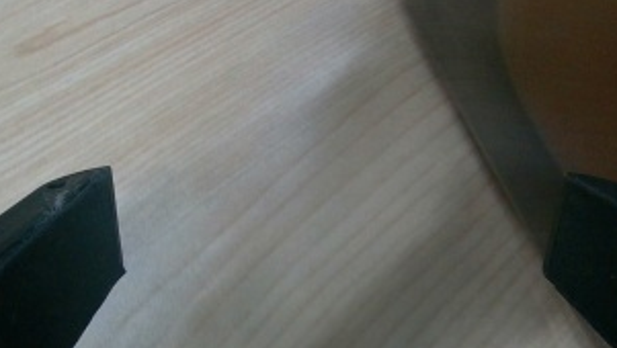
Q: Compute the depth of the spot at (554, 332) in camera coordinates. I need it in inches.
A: Close to 5.1 in.
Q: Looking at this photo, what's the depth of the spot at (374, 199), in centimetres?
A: About 14.4 cm from the camera.
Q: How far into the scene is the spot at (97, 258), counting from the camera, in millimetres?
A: Close to 81 mm.
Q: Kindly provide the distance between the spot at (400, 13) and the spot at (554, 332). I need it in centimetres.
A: Straight line: 12.5 cm.
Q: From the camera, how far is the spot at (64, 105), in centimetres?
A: Approximately 15.2 cm.
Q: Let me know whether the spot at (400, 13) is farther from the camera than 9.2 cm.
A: Yes.
